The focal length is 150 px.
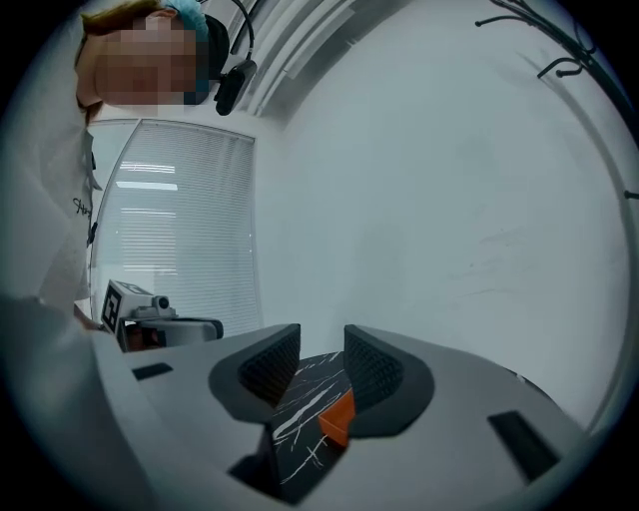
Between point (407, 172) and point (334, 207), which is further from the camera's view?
point (334, 207)

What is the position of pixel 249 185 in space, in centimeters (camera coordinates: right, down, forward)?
(-54.8, -51.2, 104.1)

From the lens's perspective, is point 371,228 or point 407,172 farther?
point 371,228

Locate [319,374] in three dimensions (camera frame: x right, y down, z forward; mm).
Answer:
(-5, 433, 442)

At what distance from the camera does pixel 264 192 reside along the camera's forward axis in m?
1.100

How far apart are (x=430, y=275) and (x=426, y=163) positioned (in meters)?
0.392

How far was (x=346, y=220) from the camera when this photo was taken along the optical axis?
2.375ft

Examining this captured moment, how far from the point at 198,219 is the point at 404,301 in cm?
121.4

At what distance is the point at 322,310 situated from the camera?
0.826m

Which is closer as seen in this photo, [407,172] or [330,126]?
[407,172]

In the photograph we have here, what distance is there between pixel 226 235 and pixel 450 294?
1184 millimetres

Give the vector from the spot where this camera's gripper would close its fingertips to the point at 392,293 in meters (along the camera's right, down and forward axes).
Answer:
(0.287, 0.111, 0.432)

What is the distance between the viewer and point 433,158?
39.7cm

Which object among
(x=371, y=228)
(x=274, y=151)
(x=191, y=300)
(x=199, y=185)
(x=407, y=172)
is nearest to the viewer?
(x=407, y=172)

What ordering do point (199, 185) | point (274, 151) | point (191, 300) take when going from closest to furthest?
point (191, 300) < point (199, 185) < point (274, 151)

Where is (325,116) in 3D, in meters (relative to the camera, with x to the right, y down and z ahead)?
(0.039, -0.929, 0.827)

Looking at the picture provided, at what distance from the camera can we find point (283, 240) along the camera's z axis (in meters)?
1.112

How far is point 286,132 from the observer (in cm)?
129.1

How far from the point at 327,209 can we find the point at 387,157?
40.7 centimetres

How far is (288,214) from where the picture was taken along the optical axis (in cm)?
116.4

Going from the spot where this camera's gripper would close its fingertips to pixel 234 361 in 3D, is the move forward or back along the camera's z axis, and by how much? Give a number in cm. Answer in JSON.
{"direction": "back", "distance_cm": 6.2}

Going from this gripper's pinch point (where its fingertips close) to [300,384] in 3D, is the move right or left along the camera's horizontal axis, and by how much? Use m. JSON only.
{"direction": "left", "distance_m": 0.060}

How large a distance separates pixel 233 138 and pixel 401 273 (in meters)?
1.571

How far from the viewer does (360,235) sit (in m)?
0.662

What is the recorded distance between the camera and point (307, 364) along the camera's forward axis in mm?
519

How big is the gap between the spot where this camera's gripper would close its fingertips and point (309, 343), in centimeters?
87.9

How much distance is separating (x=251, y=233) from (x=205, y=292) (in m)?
0.494
